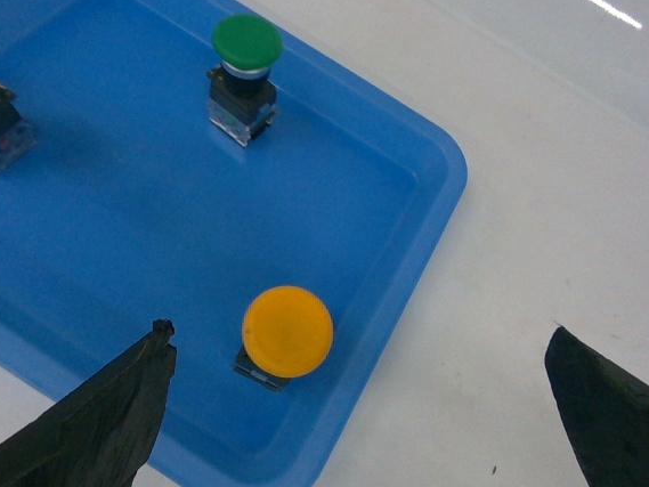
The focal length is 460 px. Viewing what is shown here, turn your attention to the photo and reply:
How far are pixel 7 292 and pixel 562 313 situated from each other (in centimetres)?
33.6

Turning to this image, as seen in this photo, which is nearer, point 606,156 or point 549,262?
point 549,262

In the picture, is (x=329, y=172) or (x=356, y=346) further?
(x=329, y=172)

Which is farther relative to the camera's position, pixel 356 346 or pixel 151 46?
pixel 151 46

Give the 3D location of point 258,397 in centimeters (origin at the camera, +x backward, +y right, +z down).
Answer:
(-24.2, -3.5, 8.2)

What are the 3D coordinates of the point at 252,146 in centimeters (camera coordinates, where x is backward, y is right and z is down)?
(-30.1, -4.8, -6.4)

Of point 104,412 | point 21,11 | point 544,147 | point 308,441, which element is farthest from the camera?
point 544,147

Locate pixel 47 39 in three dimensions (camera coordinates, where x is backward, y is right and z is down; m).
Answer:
(-0.300, -0.186, -0.137)

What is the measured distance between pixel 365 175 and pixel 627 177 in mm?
232

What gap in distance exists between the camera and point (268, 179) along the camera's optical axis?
29.5 centimetres

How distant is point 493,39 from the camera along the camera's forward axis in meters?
0.410

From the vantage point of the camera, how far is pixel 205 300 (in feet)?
0.838

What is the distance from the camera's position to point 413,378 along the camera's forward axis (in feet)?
0.884

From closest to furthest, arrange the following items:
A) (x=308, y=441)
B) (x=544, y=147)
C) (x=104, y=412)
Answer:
(x=104, y=412), (x=308, y=441), (x=544, y=147)

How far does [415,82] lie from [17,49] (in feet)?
0.925

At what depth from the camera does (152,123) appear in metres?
0.292

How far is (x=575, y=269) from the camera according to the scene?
0.327 metres

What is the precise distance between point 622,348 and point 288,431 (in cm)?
23.7

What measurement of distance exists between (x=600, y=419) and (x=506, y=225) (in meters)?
0.261

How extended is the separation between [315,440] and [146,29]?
11.64 inches

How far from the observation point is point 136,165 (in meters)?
0.278

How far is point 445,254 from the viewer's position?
307 mm

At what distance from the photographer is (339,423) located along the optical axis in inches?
8.67
